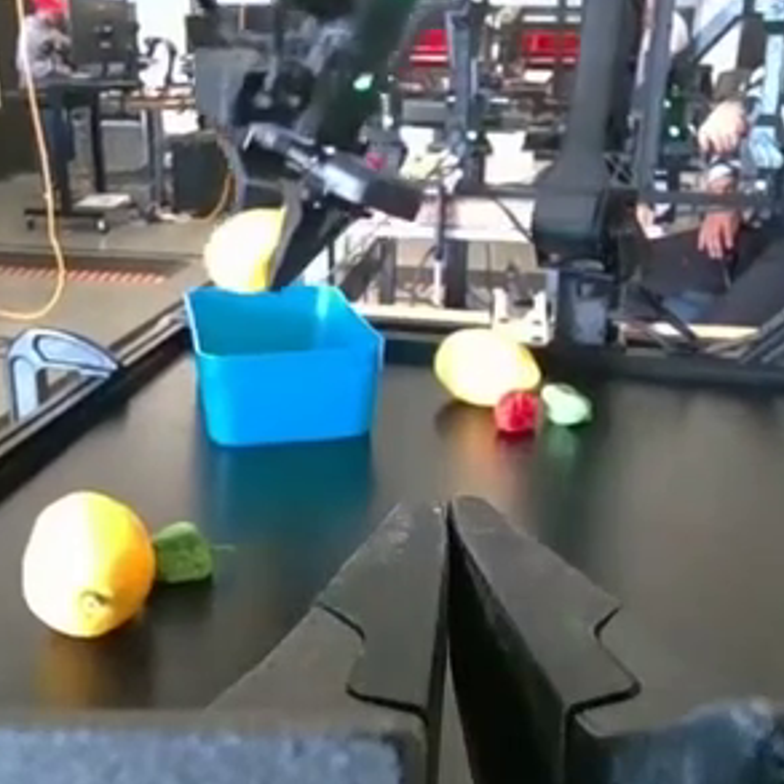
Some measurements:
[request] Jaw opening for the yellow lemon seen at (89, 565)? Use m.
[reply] Roughly 0.054 m
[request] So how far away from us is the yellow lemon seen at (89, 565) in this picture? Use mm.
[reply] Roughly 357 mm
